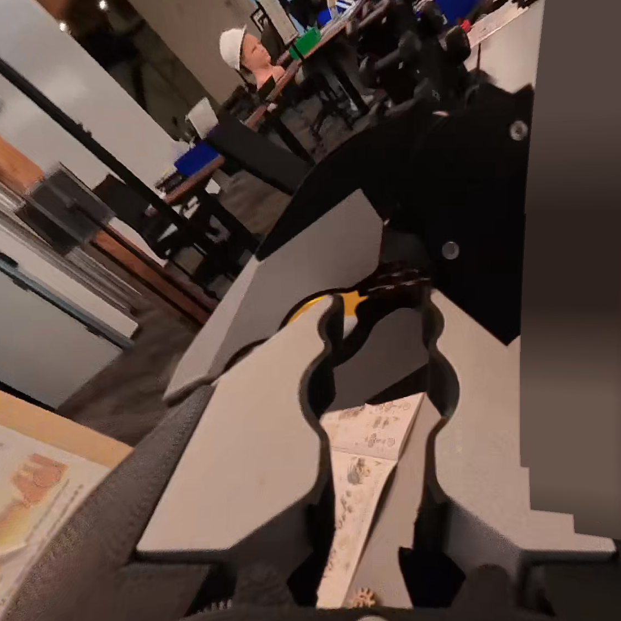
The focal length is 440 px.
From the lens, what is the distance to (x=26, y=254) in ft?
13.127

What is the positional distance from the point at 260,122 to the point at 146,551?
3.022 metres

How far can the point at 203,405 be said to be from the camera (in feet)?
0.309

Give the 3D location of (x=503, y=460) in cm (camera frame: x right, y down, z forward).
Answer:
(3.4, 2.6, 7.1)

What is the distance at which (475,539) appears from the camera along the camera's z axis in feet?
0.202

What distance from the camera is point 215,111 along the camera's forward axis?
2487 millimetres

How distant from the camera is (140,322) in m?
4.770

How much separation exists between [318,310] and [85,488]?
1.556 feet

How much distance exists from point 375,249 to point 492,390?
0.240 ft

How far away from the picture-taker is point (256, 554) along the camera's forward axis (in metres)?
0.065

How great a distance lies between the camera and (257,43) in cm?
329.1

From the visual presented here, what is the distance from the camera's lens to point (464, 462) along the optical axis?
7.1cm

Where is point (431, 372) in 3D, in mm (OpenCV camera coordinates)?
(29, 15, 101)

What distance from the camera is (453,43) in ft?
3.575

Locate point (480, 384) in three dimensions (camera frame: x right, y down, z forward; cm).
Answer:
(3.6, 1.6, 8.8)

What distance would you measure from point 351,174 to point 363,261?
0.028 metres

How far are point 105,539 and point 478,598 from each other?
0.177 ft

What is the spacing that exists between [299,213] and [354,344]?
0.049 m
